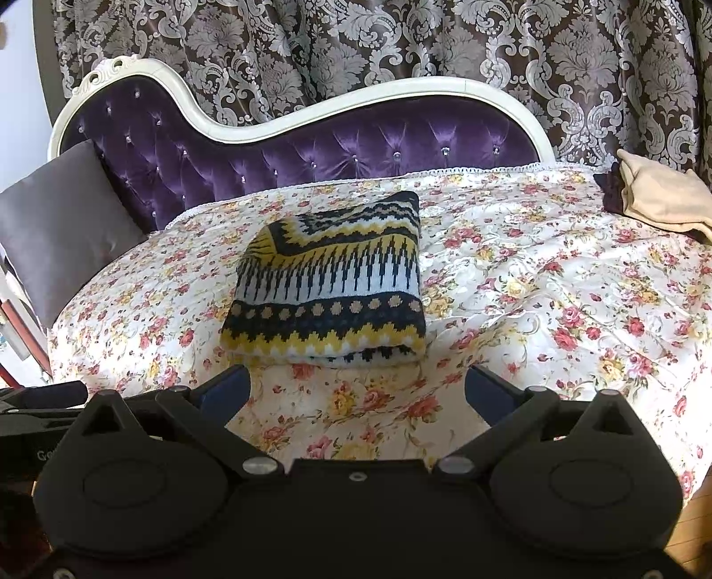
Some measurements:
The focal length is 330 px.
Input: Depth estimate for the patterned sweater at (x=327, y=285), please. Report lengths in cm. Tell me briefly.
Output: The patterned sweater at (x=327, y=285) lies at roughly 30 cm from the camera.
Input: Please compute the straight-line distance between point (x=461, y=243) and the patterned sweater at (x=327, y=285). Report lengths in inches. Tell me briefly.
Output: Point (x=461, y=243) and the patterned sweater at (x=327, y=285) are 7 in apart.
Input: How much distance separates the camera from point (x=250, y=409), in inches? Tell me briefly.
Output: Relative to the camera, point (x=250, y=409) sits at a depth of 11 in.
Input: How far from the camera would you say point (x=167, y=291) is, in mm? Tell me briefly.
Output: Point (x=167, y=291) sits 444 mm from the camera.
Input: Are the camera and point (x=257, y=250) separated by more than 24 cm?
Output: yes
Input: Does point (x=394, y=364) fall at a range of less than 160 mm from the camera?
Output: no
